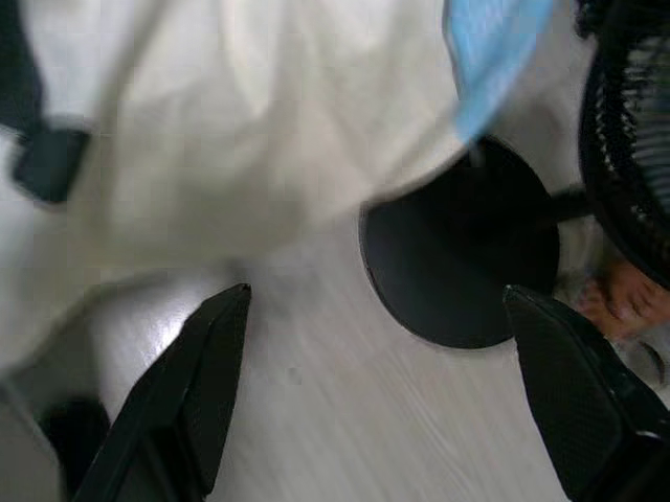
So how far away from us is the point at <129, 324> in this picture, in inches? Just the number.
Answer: 20.0
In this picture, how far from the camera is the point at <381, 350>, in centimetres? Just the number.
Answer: 60.8
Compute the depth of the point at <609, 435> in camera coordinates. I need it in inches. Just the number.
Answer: 2.7
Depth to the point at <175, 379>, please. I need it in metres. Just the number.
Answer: 0.073
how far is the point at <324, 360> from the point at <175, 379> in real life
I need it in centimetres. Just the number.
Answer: 52.8
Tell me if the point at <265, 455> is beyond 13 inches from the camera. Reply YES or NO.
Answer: YES
